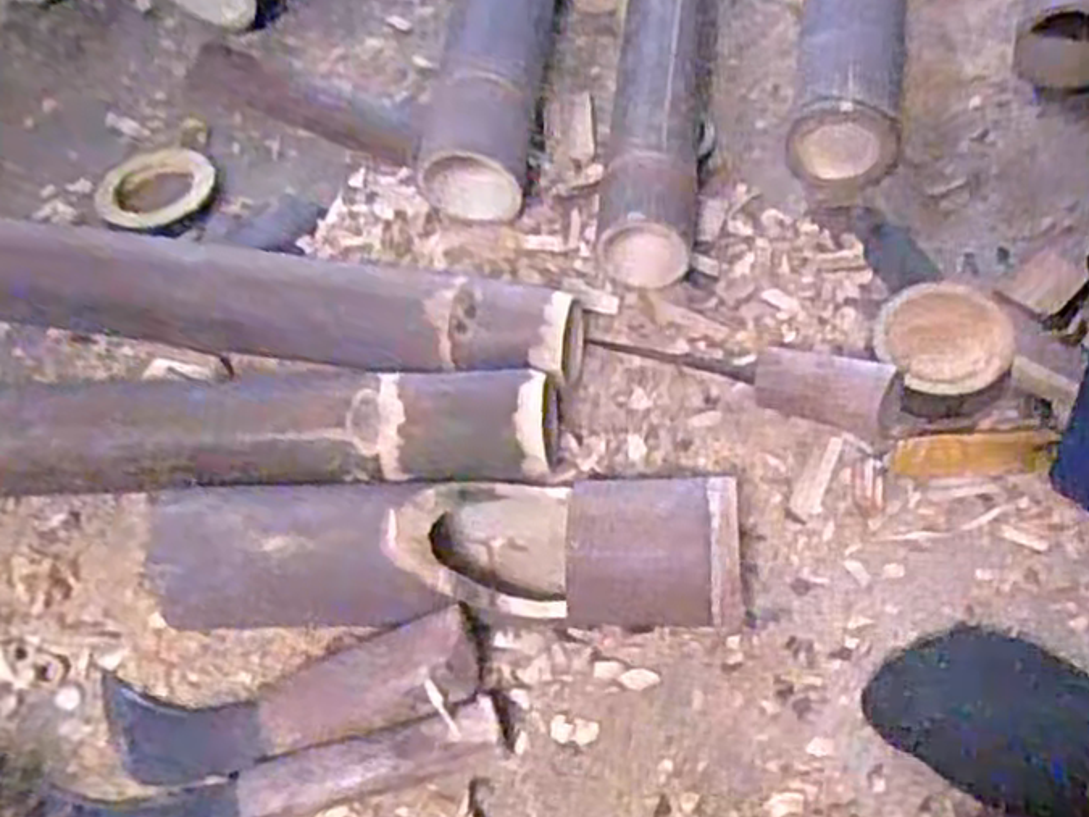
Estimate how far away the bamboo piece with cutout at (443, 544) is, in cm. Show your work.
Opposite edges: (145, 555), (740, 551)
Physical size ≈ 32.1 cm
Apparent size = √((740 − 145)² + (555 − 551)²) = 595 px
Focal length ≈ 1110 px
Depth = focal length × physical size ÷ apparent size = 1110 × 32.1 ÷ 595 = 59.9 cm
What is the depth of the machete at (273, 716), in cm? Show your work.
Opposite edges: (110, 738), (481, 666)
Physical size ≈ 19.8 cm
Apparent size = √((481 − 110)² + (738 − 666)²) = 378 px
Depth = focal length × physical size ÷ apparent size = 1110 × 19.8 ÷ 378 = 58.1 cm
